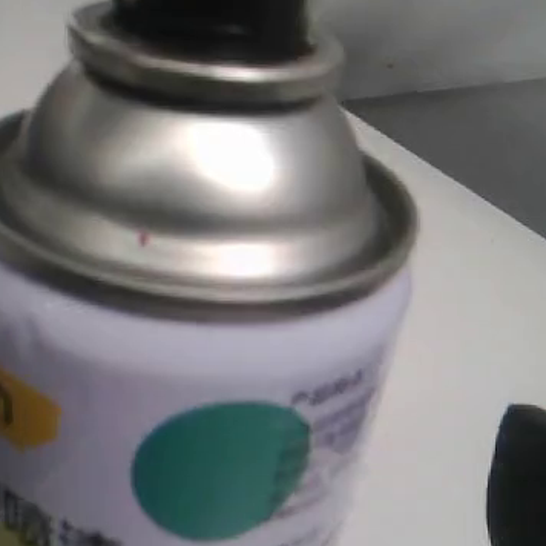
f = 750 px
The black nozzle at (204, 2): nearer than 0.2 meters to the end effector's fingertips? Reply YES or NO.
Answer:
YES
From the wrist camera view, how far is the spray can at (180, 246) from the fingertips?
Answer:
Approximately 57 millimeters
